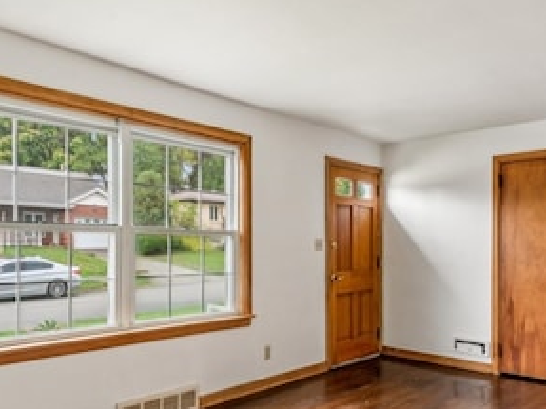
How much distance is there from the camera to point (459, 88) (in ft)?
12.7

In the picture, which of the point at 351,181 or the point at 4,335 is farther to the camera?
the point at 351,181

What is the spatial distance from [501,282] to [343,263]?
59.2 inches

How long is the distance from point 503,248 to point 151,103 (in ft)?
11.3

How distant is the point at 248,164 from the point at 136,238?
47.8 inches

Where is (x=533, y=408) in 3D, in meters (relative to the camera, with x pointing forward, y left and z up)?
(3.80, -1.97, -1.54)

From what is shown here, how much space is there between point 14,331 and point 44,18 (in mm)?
1740

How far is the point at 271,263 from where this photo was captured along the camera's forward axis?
4.48 meters

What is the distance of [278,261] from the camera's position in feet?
14.9

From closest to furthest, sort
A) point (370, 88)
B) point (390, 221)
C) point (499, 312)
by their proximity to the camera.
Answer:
point (370, 88) → point (499, 312) → point (390, 221)

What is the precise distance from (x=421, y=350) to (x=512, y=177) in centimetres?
197

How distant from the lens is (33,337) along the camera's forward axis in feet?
9.79

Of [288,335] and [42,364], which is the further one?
[288,335]

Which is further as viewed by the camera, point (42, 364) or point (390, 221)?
point (390, 221)

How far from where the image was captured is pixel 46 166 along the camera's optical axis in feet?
10.3

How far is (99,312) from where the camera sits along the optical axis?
11.0ft

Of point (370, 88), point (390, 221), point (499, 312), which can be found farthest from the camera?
point (390, 221)

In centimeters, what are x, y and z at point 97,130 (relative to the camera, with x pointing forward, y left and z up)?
(338, 113, 47)

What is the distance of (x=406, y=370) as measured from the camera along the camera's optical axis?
5000mm

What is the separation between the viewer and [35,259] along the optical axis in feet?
9.98

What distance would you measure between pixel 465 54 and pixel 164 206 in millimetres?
2222

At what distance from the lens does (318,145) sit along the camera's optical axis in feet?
16.6

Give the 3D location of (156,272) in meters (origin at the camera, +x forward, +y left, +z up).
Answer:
(3.68, 0.84, -0.50)
